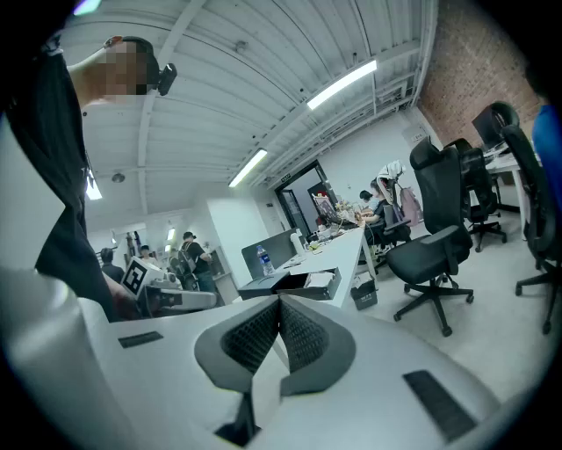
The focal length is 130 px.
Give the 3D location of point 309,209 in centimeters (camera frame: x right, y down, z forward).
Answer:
(89.8, -50.1, 412.7)

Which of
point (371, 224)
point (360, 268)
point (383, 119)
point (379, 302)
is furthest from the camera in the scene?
point (383, 119)

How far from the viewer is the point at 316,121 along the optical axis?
232.0 cm

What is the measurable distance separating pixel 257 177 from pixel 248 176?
265mm

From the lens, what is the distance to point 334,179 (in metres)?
3.412

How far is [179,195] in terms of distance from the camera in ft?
9.079

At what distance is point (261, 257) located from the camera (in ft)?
2.580

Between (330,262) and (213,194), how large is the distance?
117.63 inches

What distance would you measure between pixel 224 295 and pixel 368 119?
5.094 metres

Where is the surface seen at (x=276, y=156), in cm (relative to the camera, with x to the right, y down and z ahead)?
(-12.2, -169.1, 306.2)

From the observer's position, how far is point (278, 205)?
4.369 metres

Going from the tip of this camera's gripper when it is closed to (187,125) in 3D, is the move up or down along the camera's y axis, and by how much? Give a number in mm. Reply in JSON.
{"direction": "up", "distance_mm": 1481}

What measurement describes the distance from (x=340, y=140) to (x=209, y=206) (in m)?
3.732

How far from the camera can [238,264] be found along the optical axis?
106.92 inches

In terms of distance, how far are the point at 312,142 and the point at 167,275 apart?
3675 mm

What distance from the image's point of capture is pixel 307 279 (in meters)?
0.501

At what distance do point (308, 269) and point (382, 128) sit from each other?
3.958m

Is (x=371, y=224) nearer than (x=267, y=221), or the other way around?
(x=371, y=224)

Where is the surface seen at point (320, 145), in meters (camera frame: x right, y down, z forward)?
(1.005, -2.066, 3.060)

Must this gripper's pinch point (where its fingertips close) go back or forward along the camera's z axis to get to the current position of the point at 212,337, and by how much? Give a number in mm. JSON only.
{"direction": "back", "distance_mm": 51}

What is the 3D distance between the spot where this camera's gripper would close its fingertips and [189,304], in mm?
181

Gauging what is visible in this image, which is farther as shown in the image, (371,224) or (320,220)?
(320,220)

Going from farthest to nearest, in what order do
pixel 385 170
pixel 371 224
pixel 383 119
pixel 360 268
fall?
pixel 383 119
pixel 360 268
pixel 371 224
pixel 385 170

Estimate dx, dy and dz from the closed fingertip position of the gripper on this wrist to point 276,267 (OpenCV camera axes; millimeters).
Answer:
(-30, 266, 870)

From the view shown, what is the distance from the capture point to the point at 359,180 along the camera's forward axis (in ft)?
9.962

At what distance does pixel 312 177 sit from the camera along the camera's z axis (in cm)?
385.0

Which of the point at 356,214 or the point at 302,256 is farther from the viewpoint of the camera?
the point at 356,214
